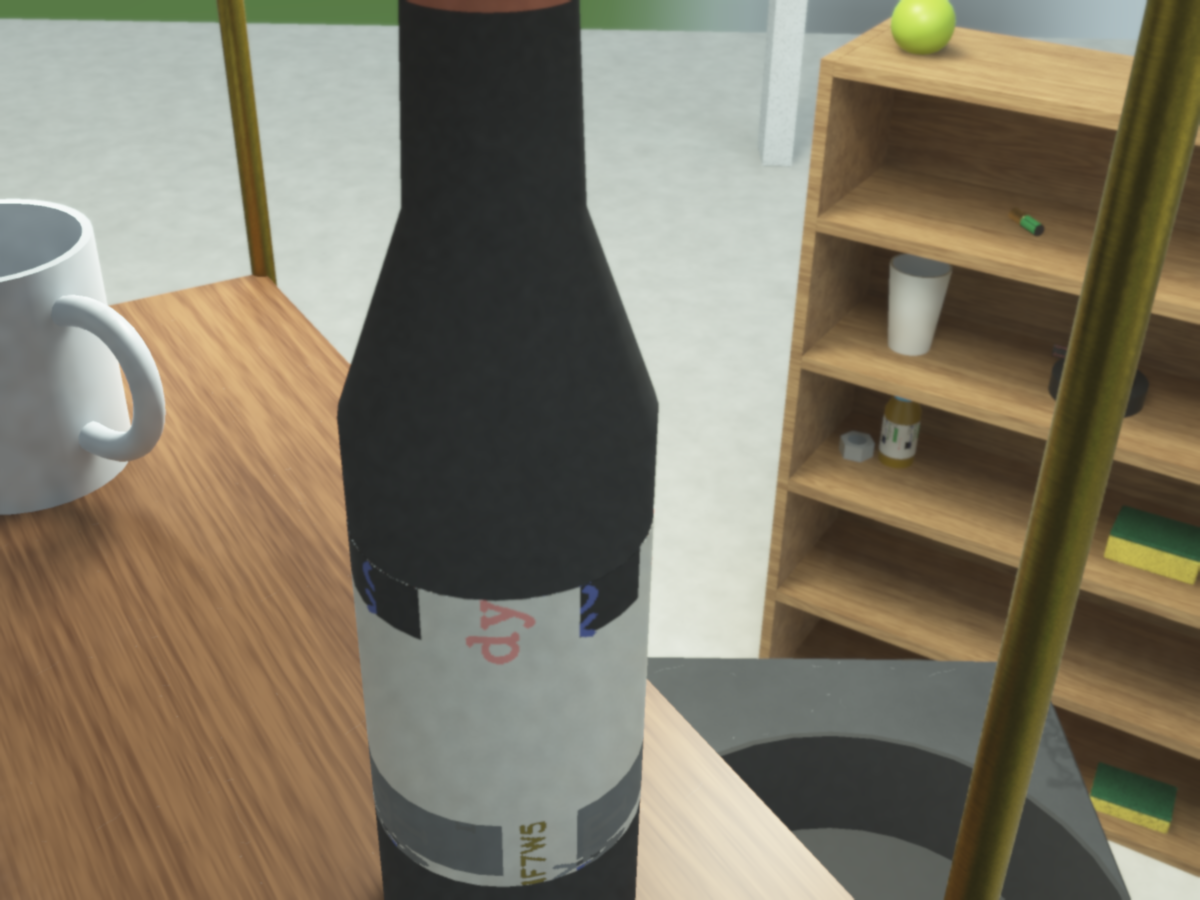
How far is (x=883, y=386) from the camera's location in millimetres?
1580

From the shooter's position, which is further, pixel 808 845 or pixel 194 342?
pixel 808 845

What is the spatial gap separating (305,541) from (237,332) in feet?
0.515

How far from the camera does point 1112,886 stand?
2.039 feet

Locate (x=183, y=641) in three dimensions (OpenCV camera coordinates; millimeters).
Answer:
(-124, 57, 408)

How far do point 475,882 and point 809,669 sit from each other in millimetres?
548

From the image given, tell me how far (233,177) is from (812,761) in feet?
10.292

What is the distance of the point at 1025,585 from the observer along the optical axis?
243mm

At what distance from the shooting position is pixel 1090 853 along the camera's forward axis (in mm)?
637

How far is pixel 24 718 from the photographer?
0.379 m

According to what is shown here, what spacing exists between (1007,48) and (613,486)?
4.568ft

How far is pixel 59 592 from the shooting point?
42.6cm

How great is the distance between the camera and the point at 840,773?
2.295 feet

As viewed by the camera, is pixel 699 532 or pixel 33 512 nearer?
pixel 33 512

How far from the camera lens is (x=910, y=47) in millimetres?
1441

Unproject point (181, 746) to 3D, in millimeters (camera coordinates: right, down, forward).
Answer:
(-113, 80, 371)

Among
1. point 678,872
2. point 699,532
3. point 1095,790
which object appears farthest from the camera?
point 699,532

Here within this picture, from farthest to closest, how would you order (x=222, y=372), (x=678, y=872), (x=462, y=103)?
(x=222, y=372) > (x=678, y=872) > (x=462, y=103)

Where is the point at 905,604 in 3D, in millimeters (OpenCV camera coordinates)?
(398, 201, 1787)

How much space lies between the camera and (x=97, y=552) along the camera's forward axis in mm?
444

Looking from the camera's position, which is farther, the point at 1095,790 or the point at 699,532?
the point at 699,532

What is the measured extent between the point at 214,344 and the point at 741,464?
1897mm

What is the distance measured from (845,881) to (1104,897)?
0.120 m
